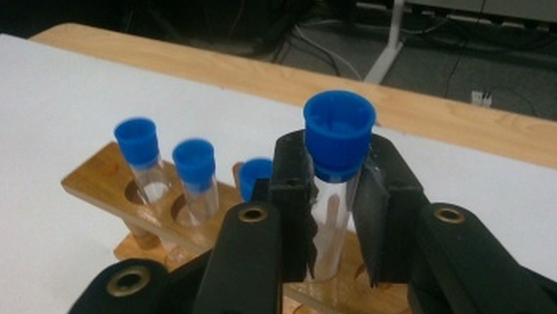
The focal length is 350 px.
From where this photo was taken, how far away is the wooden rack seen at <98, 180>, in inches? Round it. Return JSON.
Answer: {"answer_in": 7}
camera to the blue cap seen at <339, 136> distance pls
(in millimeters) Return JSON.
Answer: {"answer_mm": 71}
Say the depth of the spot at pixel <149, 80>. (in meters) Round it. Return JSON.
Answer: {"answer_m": 0.41}
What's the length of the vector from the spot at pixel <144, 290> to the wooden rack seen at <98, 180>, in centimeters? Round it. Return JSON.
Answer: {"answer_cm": 14}
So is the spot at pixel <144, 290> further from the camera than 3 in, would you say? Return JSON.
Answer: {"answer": false}
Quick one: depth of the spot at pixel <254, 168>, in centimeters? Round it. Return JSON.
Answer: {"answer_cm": 12}
